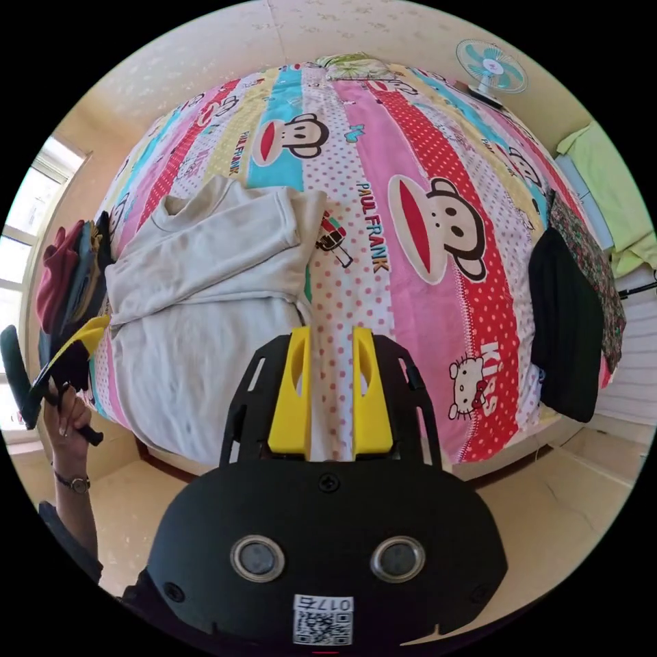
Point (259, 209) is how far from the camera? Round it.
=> 23 cm
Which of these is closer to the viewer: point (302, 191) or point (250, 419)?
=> Point (250, 419)
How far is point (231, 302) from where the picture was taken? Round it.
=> 24 cm
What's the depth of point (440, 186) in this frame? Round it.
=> 24 cm
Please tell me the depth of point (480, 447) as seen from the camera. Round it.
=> 21 cm
